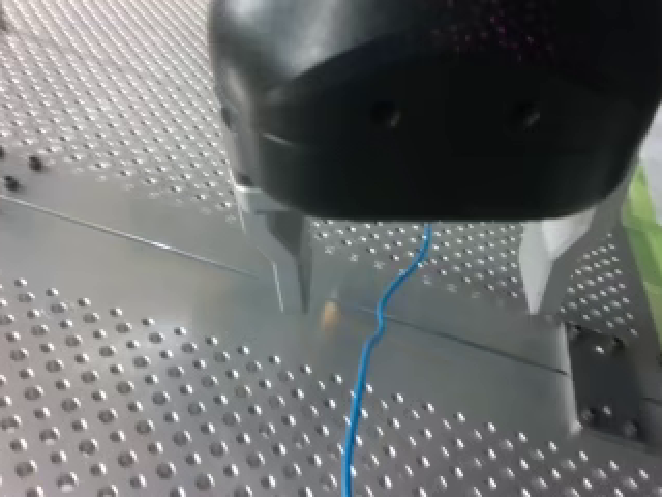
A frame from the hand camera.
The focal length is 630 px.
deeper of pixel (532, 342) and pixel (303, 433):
Pixel (532, 342)
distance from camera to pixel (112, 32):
702 millimetres
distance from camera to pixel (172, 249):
449 millimetres
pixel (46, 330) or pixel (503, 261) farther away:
Pixel (503, 261)
